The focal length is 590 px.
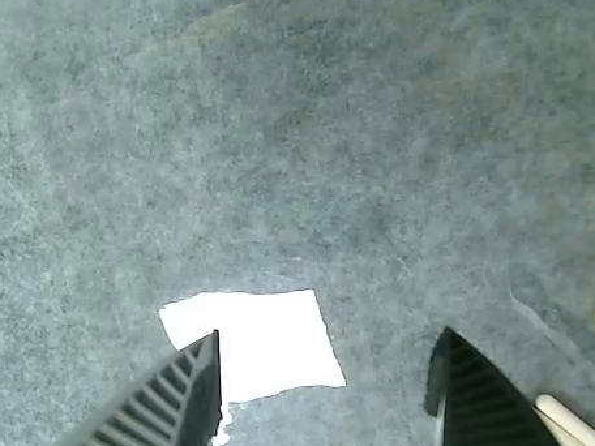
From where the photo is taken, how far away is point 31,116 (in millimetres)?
171

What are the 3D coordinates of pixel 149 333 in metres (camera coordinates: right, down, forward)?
(-0.048, 0.036, 0.187)

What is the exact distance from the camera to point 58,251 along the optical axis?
181 mm

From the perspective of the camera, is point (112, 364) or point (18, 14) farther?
point (112, 364)

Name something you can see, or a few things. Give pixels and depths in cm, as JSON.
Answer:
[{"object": "white paper scrap", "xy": [251, 344], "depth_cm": 18.7}]

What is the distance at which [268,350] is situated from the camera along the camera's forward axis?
18.7 centimetres

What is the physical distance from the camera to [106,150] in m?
0.17

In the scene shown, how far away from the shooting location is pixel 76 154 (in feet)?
0.57

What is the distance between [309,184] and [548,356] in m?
0.09

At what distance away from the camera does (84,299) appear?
184 millimetres

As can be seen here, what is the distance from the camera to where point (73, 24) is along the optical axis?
6.49 inches

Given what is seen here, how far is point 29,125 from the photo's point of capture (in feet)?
0.56

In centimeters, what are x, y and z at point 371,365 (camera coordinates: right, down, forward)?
(2.4, 4.6, 18.8)

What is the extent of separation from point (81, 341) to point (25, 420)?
0.04m

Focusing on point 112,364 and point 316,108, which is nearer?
point 316,108

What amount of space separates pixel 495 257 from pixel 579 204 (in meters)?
0.03

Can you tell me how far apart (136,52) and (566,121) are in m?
0.12
